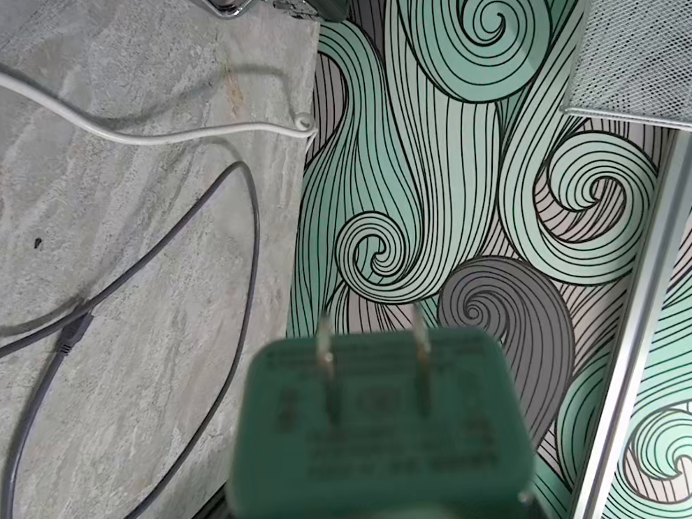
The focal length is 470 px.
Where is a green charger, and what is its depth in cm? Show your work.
Pixel: (381, 473)
Edges: (227, 486), (533, 454)
Size in pixels = sqrt((533 - 227)^2 + (486 - 454)^2) = 308 px
True size ≈ 4.3 cm
Distance = focal length * true size / size in pixels = 470 * 4.3 / 308 = 6.6 cm
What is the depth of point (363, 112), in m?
0.60
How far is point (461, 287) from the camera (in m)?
0.60
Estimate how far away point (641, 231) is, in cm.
52.6
